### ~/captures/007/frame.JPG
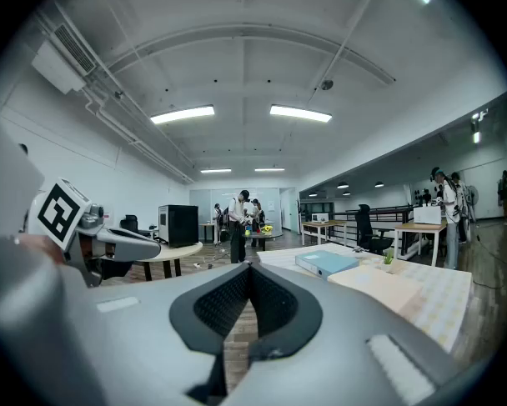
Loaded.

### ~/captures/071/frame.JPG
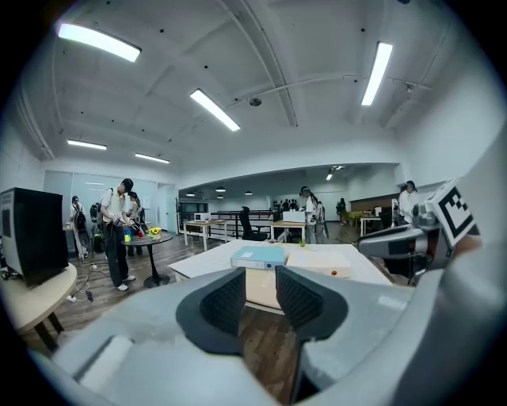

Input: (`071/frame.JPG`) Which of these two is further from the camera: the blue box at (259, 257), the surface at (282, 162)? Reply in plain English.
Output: The more distant is the surface at (282, 162).
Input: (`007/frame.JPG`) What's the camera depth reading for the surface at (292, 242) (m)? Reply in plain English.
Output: I'd say 4.45m.
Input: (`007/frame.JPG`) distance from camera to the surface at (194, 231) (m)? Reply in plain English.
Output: Depth: 1.42m.
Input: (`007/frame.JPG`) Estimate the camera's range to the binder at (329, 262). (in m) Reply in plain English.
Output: 0.60m from the camera.
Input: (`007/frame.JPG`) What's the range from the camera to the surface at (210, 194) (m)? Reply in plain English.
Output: 5.63m.
